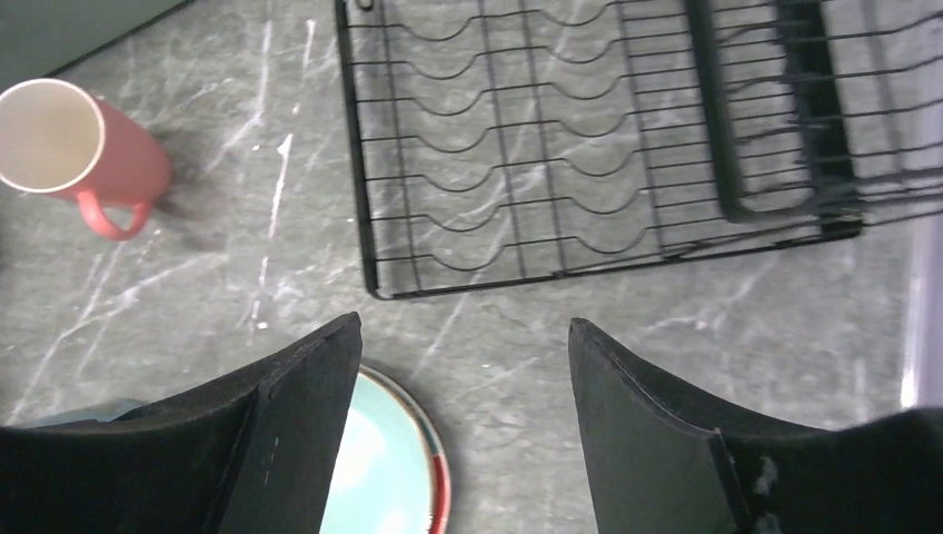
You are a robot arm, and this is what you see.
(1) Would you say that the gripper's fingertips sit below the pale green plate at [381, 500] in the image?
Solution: No
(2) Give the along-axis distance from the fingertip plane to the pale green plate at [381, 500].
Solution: About 2.1cm
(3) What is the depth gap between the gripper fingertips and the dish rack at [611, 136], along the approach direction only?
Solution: About 30.6cm
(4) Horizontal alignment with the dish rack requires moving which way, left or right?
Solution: Right
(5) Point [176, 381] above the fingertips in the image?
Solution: No
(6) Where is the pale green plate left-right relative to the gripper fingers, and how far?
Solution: Left 7.3cm
